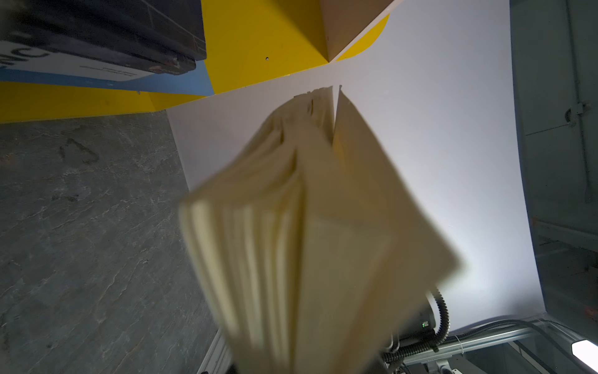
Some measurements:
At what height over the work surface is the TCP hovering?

The tips are 28.1 cm up.

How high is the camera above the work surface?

It's 29.6 cm up.

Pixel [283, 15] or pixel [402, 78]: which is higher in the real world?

Pixel [402, 78] is higher.

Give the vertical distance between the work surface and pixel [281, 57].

It's 29.9 cm up.

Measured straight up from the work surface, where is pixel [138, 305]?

It's 0.0 cm up.

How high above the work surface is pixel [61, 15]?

Its height is 22.7 cm.

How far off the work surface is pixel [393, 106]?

Its height is 57.4 cm.

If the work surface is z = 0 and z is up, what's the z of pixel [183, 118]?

Its height is 2.8 cm.

